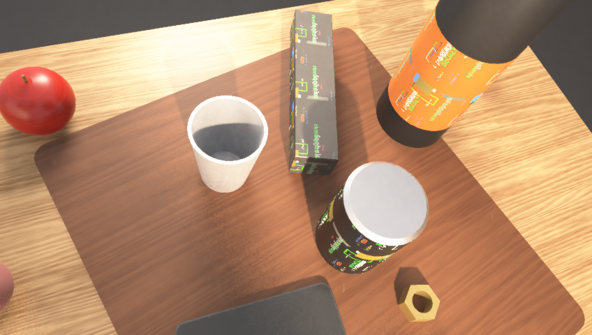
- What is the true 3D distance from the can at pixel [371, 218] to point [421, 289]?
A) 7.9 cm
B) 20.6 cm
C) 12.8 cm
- C
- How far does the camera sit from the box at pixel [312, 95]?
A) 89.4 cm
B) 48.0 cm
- B
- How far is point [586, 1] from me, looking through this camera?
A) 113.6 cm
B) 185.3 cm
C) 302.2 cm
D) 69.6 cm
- B
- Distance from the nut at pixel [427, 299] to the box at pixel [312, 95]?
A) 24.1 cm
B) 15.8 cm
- A
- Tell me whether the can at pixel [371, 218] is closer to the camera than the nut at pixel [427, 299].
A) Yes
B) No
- A
